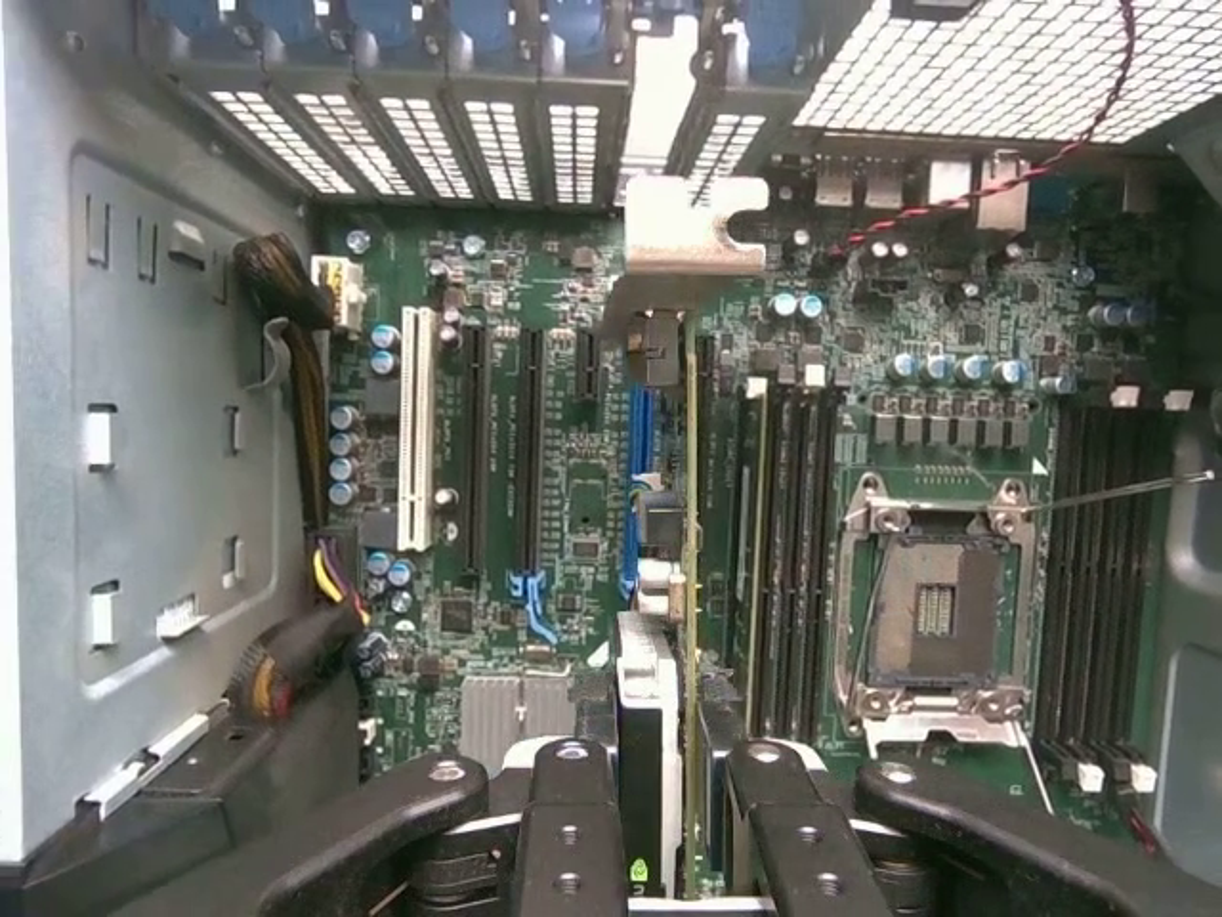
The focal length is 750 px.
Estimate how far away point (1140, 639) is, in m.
0.29
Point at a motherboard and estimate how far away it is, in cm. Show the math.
Location: (936, 381)
Edge pixels: (356, 533), (1163, 508)
Size in pixels = √((1163 - 356)² + (533 - 508)²) = 807 px
True size ≈ 31.0 cm
Distance = focal length × true size / size in pixels = 750 × 31.0 / 807 = 28.8 cm
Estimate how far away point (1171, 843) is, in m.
0.29
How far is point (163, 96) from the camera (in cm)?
17.5
